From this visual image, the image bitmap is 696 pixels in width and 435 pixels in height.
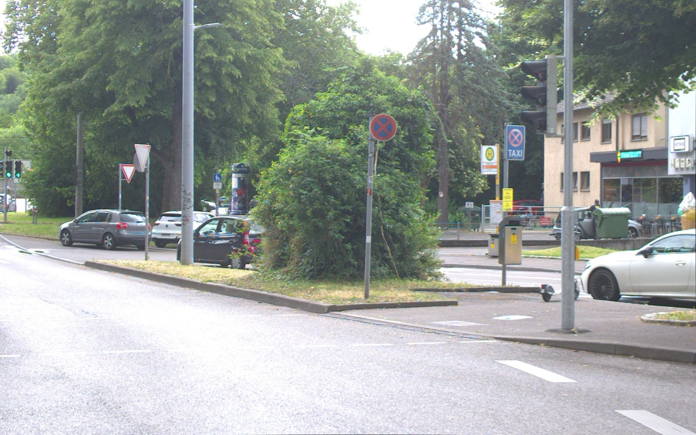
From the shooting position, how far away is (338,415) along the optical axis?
9.25m

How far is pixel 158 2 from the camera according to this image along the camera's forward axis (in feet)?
167

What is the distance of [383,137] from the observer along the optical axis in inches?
747

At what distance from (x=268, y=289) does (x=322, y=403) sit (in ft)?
39.4

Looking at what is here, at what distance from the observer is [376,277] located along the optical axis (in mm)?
18961

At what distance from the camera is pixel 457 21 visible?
6129cm

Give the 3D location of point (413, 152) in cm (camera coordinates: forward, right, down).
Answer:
(2343, 128, -115)

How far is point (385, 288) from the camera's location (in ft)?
69.7

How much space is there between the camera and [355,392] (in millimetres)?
10485

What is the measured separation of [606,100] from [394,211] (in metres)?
6.89

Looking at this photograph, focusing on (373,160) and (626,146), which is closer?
(373,160)

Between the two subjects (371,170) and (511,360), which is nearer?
(511,360)

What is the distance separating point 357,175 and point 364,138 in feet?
3.88

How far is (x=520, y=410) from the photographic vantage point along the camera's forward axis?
9.64 metres

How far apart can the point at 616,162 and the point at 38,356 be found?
53297 millimetres

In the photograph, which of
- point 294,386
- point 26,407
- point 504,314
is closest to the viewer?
point 26,407

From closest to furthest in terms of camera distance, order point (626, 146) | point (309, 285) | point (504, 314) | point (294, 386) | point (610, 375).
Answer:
point (294, 386)
point (610, 375)
point (504, 314)
point (309, 285)
point (626, 146)

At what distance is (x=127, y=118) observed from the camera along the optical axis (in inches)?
2231

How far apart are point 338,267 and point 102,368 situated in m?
11.0

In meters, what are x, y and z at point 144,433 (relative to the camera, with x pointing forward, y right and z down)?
(8.37, -1.36, 1.48)

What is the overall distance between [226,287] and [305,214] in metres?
2.42

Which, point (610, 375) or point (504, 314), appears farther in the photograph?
point (504, 314)

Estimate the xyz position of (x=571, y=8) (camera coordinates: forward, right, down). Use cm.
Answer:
(1646, 299, -270)
